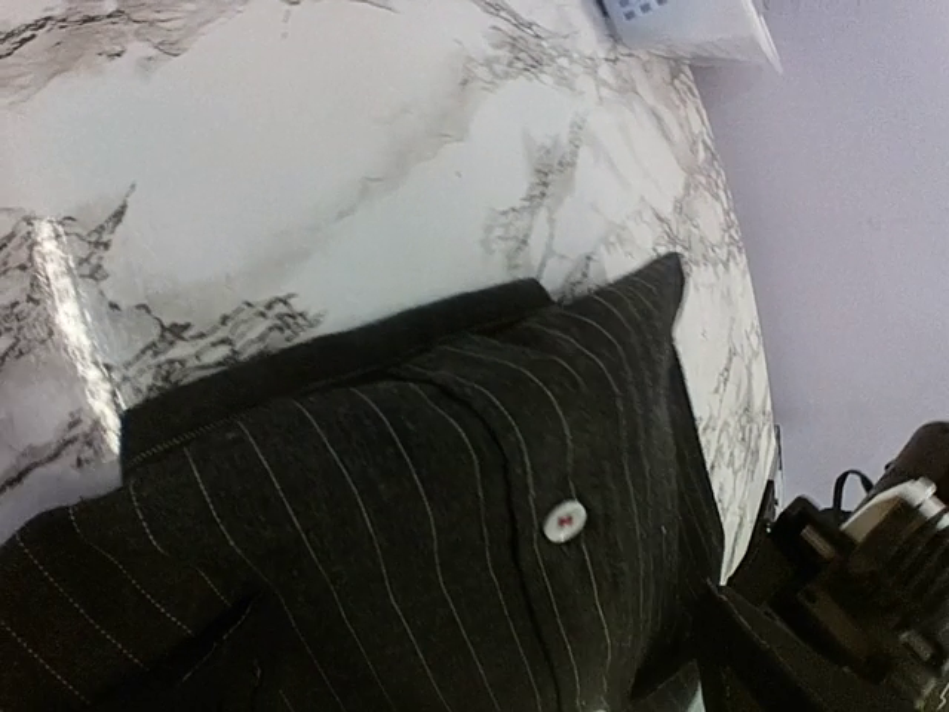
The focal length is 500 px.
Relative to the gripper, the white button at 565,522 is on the right.
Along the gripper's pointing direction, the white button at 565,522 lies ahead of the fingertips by 4 cm.
